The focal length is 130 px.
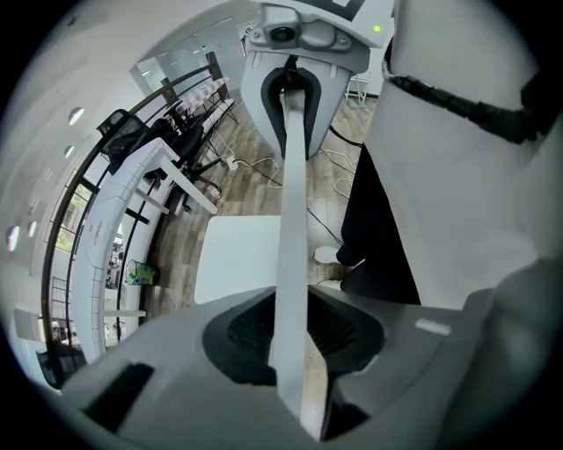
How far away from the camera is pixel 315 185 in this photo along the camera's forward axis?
1.11m

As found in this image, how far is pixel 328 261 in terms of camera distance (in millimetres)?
840

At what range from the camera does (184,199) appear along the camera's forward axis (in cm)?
113.4

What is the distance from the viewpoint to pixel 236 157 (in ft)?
4.60

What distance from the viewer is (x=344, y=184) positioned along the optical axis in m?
1.08

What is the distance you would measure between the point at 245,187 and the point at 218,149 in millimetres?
901

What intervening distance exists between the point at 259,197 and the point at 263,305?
111.0 cm

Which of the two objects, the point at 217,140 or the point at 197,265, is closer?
the point at 197,265

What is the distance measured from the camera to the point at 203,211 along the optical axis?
1.16 meters

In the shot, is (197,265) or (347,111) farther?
(347,111)

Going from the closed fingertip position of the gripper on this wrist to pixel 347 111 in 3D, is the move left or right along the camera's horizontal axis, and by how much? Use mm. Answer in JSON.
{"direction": "right", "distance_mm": 987}

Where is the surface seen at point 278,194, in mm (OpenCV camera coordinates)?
(-52, -252, 1119)

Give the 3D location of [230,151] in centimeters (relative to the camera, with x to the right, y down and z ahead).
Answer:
(-68.4, -91.1, 147.7)

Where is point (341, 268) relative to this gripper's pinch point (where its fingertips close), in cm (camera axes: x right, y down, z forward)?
(38.9, 25.6, 74.5)

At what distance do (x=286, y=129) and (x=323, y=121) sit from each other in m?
0.04

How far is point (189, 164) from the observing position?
107.5 cm

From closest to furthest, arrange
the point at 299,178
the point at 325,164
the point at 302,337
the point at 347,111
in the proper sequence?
the point at 302,337 < the point at 299,178 < the point at 325,164 < the point at 347,111

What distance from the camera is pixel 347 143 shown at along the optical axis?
127.1 cm

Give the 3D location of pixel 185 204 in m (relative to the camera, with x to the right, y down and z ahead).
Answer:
(-0.997, -0.198, 1.145)

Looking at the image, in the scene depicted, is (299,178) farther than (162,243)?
No

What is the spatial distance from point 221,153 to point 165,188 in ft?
2.68

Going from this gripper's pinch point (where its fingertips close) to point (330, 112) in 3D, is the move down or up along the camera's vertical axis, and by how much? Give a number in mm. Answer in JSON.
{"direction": "up", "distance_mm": 166}

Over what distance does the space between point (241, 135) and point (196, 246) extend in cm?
153.9

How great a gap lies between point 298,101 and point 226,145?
186.7 centimetres

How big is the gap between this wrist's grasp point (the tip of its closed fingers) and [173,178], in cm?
98.0

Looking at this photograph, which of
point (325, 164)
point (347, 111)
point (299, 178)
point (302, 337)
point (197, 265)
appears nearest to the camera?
point (302, 337)

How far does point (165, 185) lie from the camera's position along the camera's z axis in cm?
127.8
